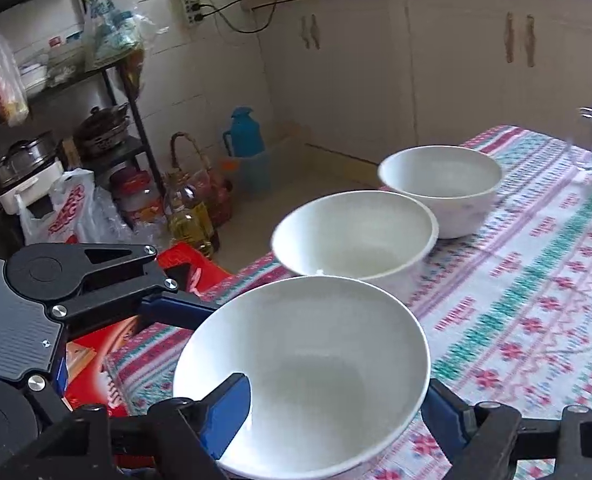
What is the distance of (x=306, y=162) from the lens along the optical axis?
1.806 meters

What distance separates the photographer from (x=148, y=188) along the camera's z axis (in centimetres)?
139.0

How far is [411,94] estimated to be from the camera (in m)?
1.222

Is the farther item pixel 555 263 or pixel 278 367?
pixel 555 263

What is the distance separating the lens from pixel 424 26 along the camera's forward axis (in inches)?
41.04

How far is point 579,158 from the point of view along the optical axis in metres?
0.418

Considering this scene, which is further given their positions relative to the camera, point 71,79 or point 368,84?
point 368,84

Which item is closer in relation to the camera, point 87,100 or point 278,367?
point 278,367

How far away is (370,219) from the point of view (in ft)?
1.014

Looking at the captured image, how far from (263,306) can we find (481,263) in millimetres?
199

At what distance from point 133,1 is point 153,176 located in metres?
0.637

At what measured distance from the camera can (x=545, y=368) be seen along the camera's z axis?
0.202 meters

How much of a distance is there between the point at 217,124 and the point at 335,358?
1.700 metres

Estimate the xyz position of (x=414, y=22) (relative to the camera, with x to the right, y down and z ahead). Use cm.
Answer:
(33.7, -67.4, 106.2)

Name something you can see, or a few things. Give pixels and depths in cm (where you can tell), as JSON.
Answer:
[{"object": "red box", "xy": [104, 348]}, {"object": "black shelf rack", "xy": [52, 83], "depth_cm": 101.6}]

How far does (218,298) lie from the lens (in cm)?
32.3

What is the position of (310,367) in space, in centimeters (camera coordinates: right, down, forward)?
(0.6, 5.5, 16.9)

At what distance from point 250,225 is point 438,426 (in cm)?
144.3
